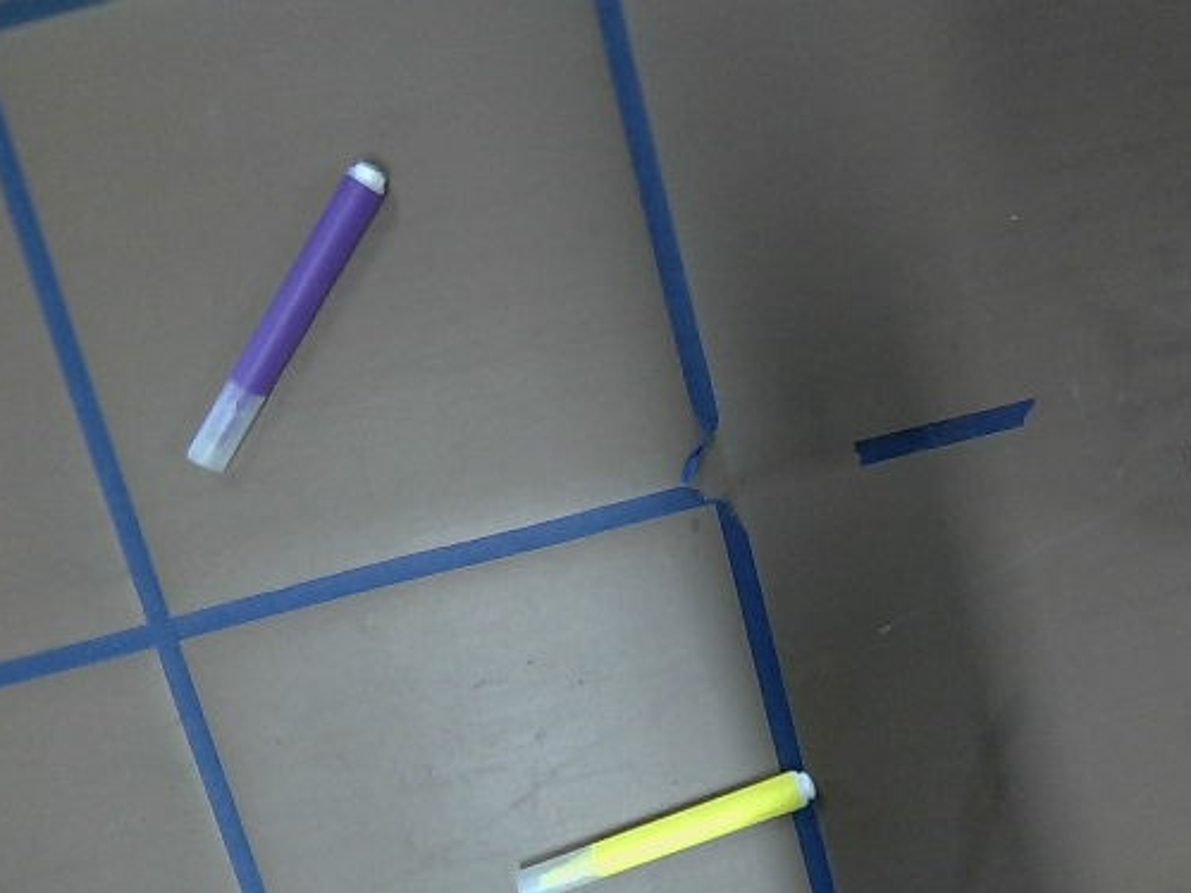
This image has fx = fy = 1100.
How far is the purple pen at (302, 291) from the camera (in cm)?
43.6
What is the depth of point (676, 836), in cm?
46.7
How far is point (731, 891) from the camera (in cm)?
48.2
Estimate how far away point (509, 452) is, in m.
0.447
